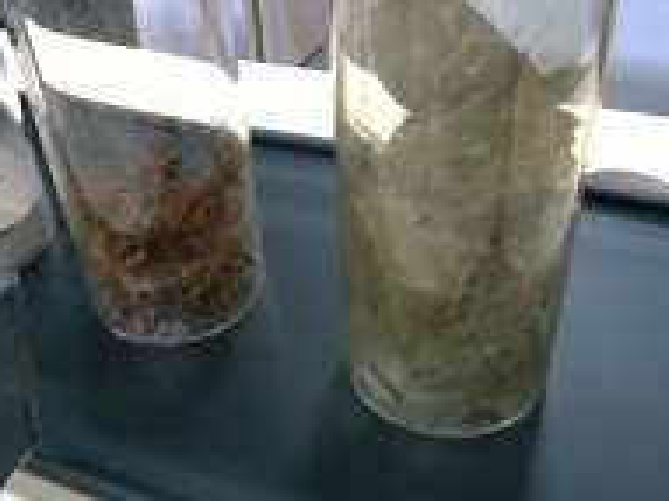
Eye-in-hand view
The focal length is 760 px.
Q1. How far away from the viewer does the surface at x=600, y=366 sit?
1) 15.1 centimetres
2) 25.1 centimetres
A1. 2) 25.1 centimetres

Q2. How far away from the viewer does the surface at x=323, y=390 sit?
1) 43.6 centimetres
2) 24.7 centimetres
A2. 2) 24.7 centimetres

Q3. How far away from the viewer does the surface at x=229, y=359 sit?
1) 109.1 centimetres
2) 26.0 centimetres
3) 53.2 centimetres
4) 223.7 centimetres
A3. 2) 26.0 centimetres

Q4. How far away from the viewer does the surface at x=446, y=85 sit?
1) 29.9 centimetres
2) 16.0 centimetres
A4. 2) 16.0 centimetres

Q5. How far away from the viewer does the surface at x=197, y=310 sit?
1) 9.1 centimetres
2) 43.8 centimetres
3) 26.0 centimetres
4) 15.4 centimetres
A5. 3) 26.0 centimetres

Q6. How far away from the viewer does the surface at x=656, y=303 sit?
1) 14.1 centimetres
2) 27.3 centimetres
3) 7.3 centimetres
A6. 2) 27.3 centimetres

Q7. At what distance from the camera does the surface at x=506, y=117 appear?
1) 23.1 centimetres
2) 16.4 centimetres
A7. 2) 16.4 centimetres

Q8. Checking: how far is the surface at x=656, y=303 from the surface at x=506, y=117?
1) 9.0 centimetres
2) 14.2 centimetres
3) 5.7 centimetres
A8. 2) 14.2 centimetres

